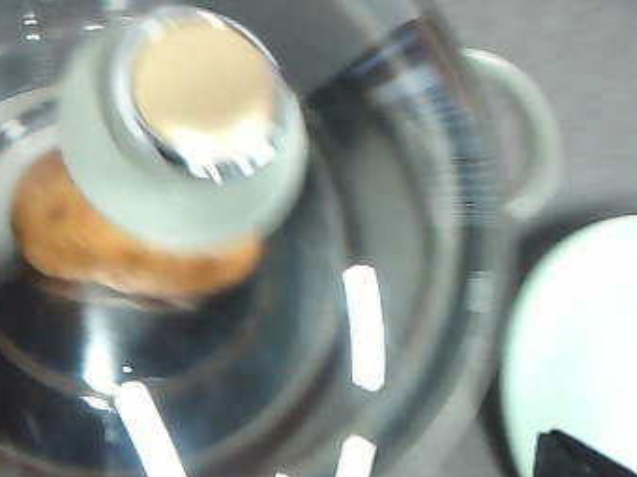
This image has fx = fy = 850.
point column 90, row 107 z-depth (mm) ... 231
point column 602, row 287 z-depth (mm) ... 477
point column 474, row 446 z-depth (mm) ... 430
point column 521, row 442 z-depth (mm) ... 431
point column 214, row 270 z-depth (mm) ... 316
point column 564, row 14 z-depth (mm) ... 524
